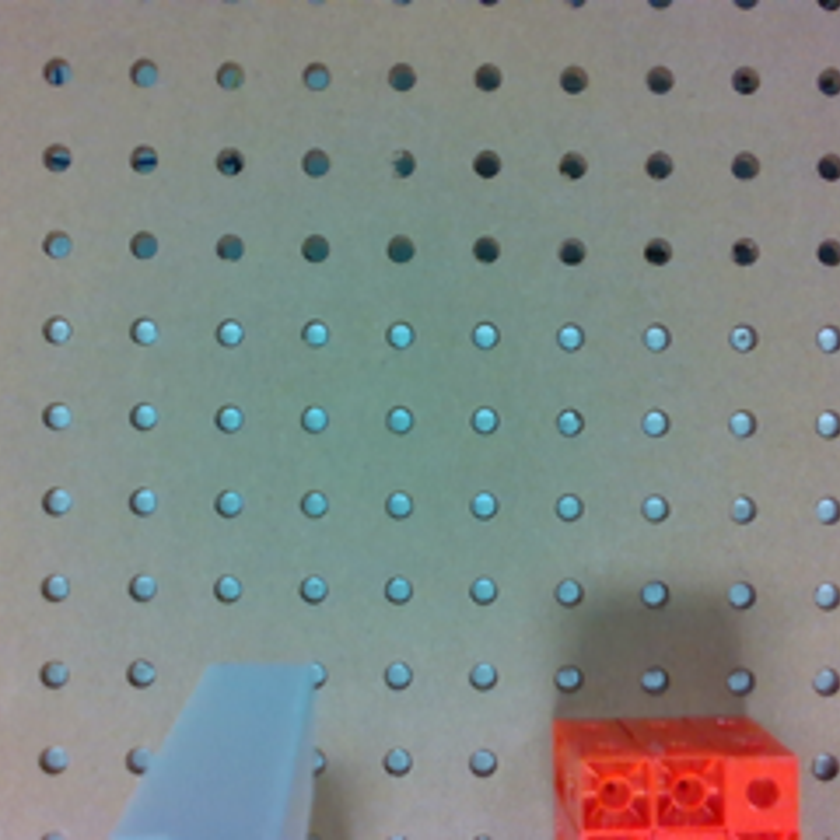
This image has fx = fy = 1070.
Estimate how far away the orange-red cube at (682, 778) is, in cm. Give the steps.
Physical size: about 6.3 cm
Edge pixels: (558, 778), (799, 778)
Size in the image = 799 - 558 = 241 px
Distance = focal length * physical size / size in the image = 1070 * 6.3 / 241 = 28.0 cm
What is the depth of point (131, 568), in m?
0.320
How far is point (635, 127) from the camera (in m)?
0.319
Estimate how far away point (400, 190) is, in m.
0.319
